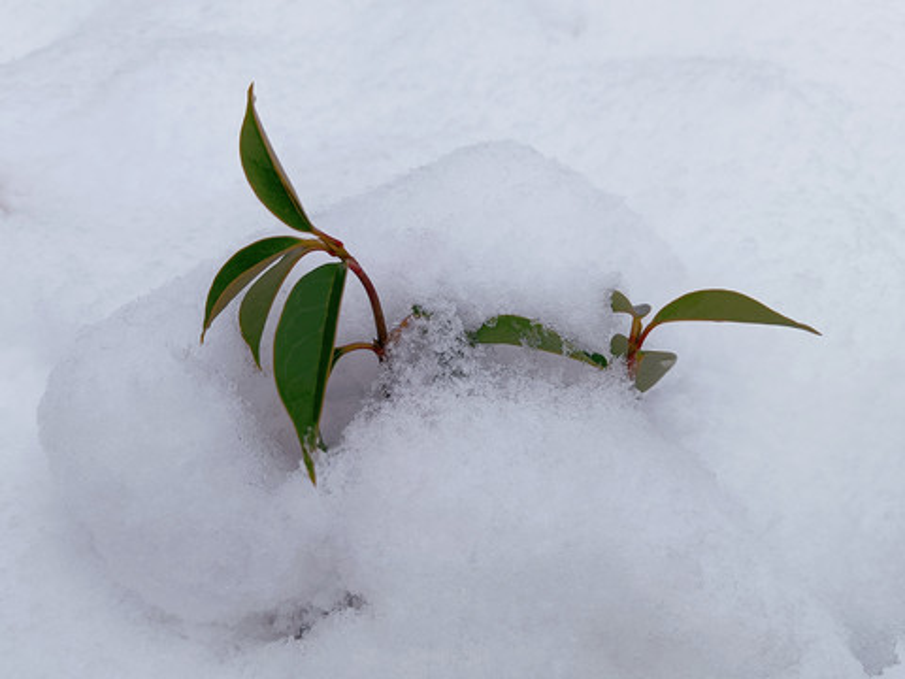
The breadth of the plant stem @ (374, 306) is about 0.3 centimetres.
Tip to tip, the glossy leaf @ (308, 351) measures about 7.6 centimetres.
